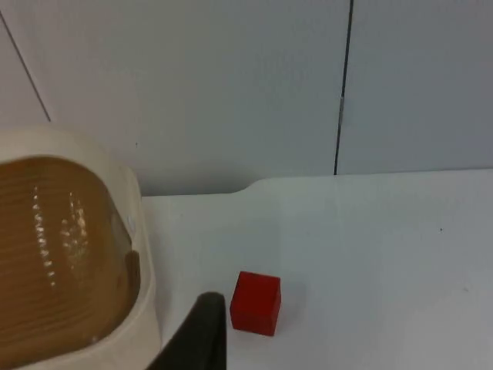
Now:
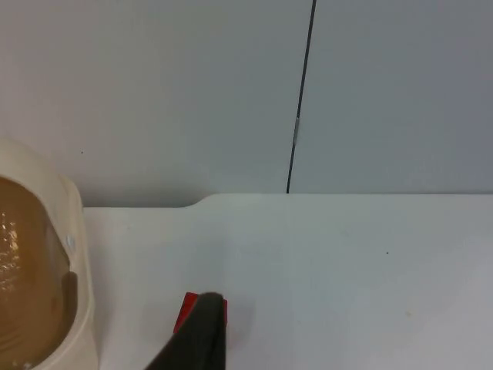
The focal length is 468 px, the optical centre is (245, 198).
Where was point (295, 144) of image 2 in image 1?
[341, 124]
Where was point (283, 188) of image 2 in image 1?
[330, 170]
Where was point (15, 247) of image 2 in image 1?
[82, 224]
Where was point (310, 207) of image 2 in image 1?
[360, 188]
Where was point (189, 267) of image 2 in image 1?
[241, 248]
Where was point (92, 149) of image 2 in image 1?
[145, 140]
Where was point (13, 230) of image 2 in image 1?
[80, 208]
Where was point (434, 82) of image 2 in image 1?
[483, 51]
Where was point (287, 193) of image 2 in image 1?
[335, 175]
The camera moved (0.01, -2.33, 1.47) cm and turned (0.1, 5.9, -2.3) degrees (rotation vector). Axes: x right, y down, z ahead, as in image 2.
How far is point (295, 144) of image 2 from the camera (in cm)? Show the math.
In image 1: (341, 124)
Lens distortion: small
Corrected for the turn = (341, 124) rotated by (-0.1, -5.9, 2.3) degrees = (294, 129)
Parallax in y = 129 − 144 = -15 px
Pixels from centre = 129 − 198 = -69 px
Depth = (focal length × move down − pixels from centre × move ahead) / parallax = (468 × (-2.33) − (-69) × 1.47) / (-15) = (-1090.44 − (-101.43)) / (-15) = -989.01 / (-15) = 65.9 cm
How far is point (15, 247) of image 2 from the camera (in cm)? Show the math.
In image 1: (82, 224)
Lens distortion: small
Corrected for the turn = (82, 224) rotated by (-0.1, -5.9, 2.3) degrees = (25, 218)
Parallax in y = 218 − 247 = -29 px
Pixels from centre = 218 − 198 = 20 px
Depth = (focal length × move down − pixels from centre × move ahead) / parallax = (468 × (-2.33) − 20 × 1.47) / (-29) = (-1090.44 − 29.4) / (-29) = -1119.84 / (-29) = 38.6 cm
